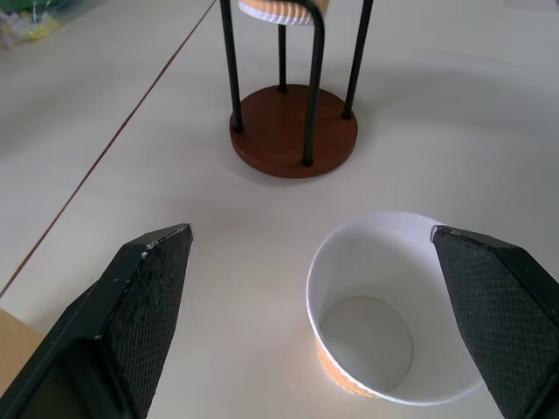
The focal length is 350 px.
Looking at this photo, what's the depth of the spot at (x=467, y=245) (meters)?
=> 0.082
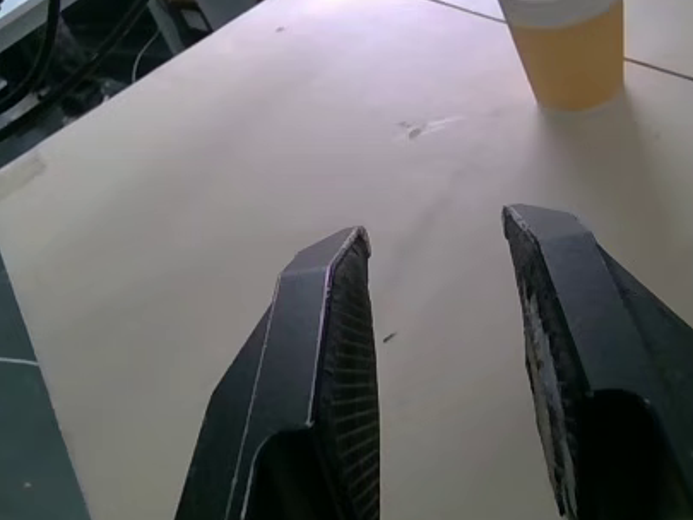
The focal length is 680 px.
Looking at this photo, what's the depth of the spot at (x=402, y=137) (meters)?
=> 0.451
